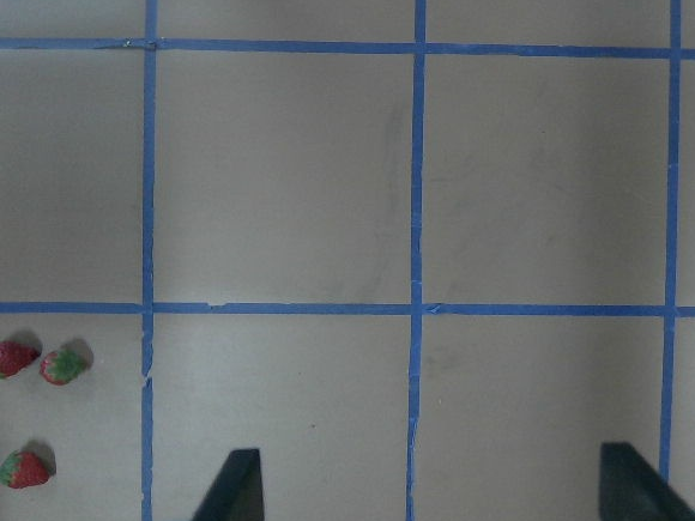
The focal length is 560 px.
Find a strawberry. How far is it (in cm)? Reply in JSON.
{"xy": [22, 470], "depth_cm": 48.1}
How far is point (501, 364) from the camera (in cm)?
51.6
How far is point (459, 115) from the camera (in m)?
0.507
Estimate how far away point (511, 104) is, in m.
0.508
